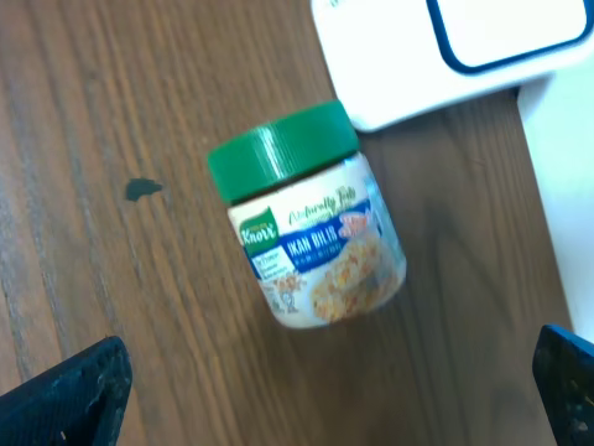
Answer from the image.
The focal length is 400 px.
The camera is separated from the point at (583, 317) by 0.290 m.
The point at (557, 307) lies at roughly 0.298 m from the camera.
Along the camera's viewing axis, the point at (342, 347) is 0.226 m out.
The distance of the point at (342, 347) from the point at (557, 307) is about 0.191 m.
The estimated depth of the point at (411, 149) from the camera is 0.251 m.
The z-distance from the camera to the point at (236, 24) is 0.211 m.
